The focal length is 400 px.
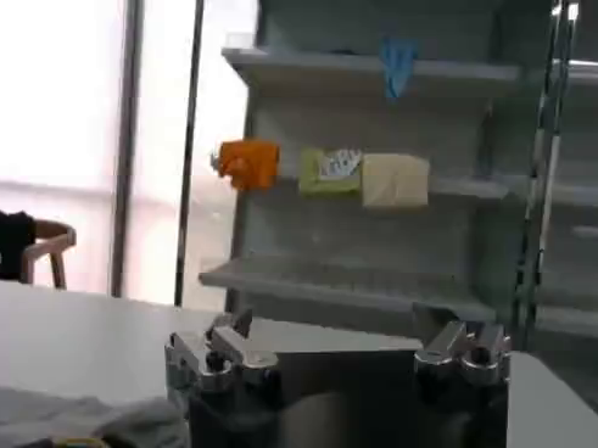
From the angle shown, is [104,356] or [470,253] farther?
[470,253]

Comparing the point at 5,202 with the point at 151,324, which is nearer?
the point at 151,324

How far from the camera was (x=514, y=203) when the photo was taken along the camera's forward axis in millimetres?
1090

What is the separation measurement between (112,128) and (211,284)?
1.195m

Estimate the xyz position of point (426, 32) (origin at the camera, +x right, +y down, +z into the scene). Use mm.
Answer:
(481, -720, 1496)

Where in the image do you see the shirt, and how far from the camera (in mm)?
(42, 416), 353 mm

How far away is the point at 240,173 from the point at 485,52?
101.2cm

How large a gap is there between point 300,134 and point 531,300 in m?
1.011

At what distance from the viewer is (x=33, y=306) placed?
681 mm

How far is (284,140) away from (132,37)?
0.988 m

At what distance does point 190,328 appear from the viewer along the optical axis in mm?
641

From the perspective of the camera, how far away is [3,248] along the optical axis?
186.6cm

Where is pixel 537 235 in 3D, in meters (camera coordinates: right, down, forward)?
(0.619, 0.030, 1.004)

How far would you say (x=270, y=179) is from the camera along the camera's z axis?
1.227m

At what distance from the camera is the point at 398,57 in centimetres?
116.3

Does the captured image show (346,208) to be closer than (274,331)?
No

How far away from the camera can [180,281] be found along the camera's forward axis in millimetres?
1198

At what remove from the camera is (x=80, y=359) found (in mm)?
501
